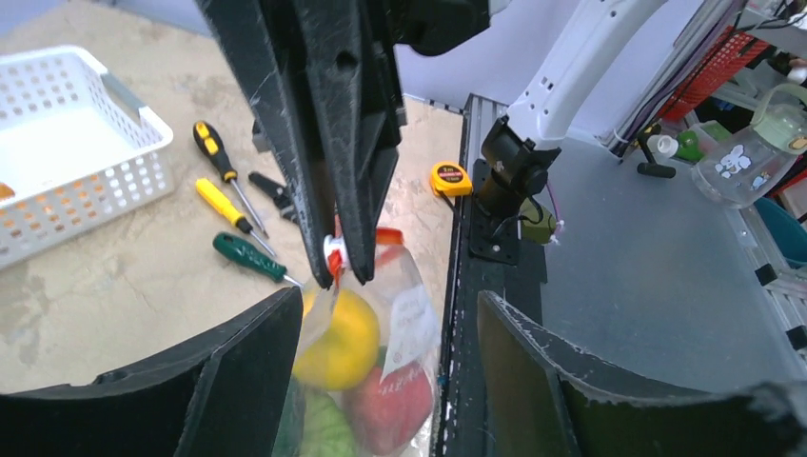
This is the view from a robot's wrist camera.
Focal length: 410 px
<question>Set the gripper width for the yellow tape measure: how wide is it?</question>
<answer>6.0 centimetres</answer>
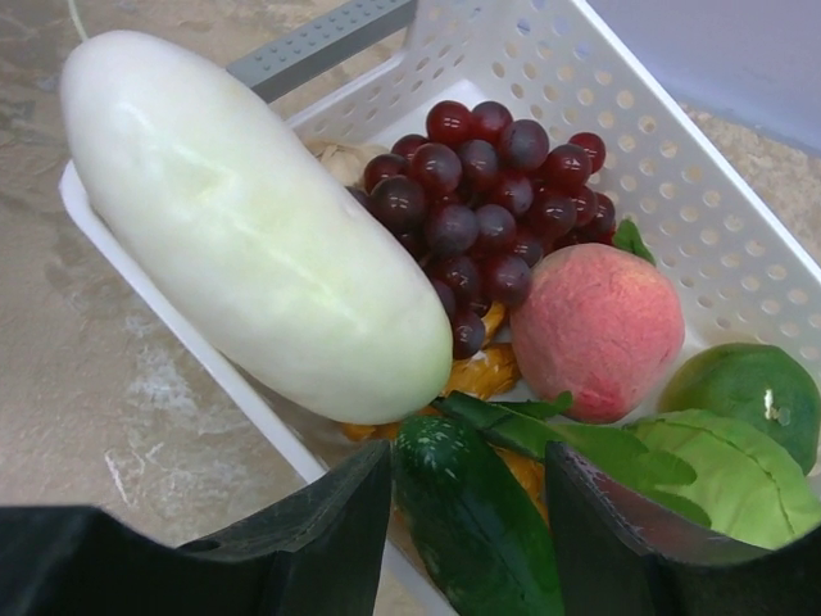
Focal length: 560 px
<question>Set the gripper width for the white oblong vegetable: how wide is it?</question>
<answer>5.4 centimetres</answer>
